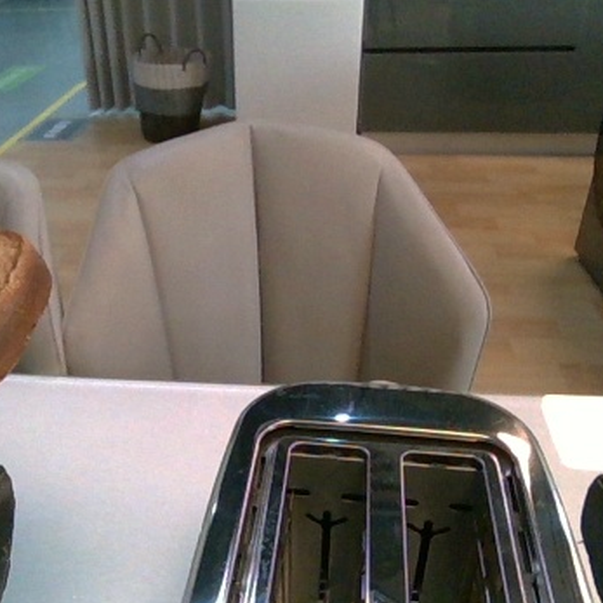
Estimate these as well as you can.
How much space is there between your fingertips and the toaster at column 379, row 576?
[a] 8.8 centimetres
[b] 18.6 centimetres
b
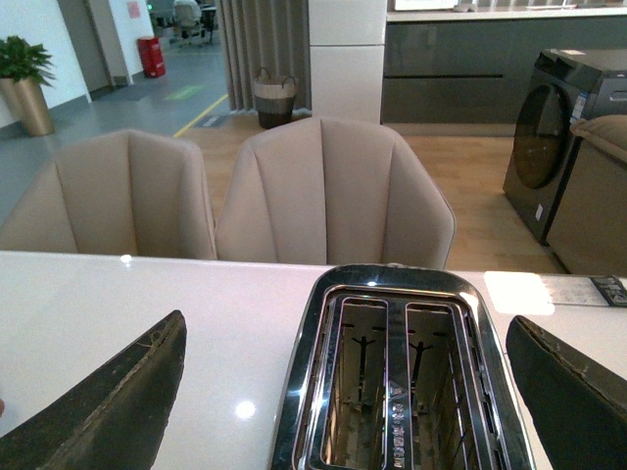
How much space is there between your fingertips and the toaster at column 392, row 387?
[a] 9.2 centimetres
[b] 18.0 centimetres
b
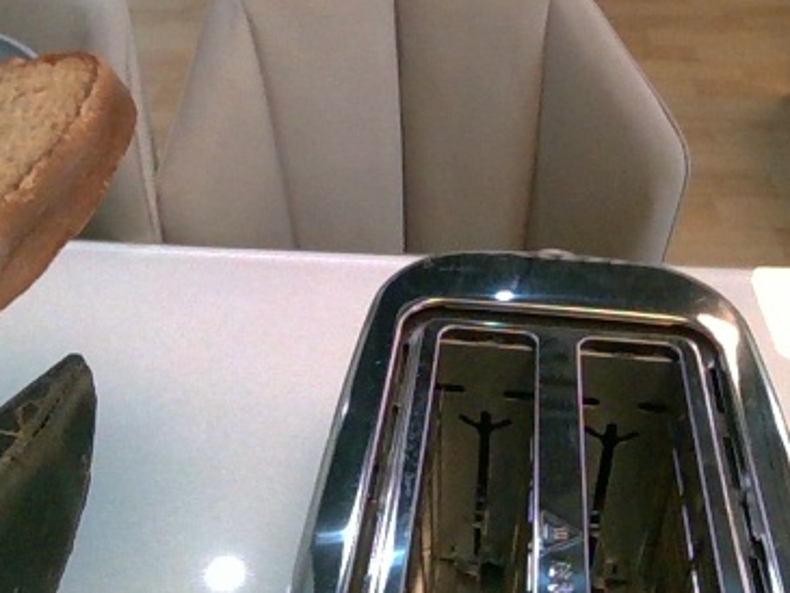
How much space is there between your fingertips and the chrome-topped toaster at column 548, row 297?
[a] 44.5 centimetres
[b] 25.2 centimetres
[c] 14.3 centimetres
b
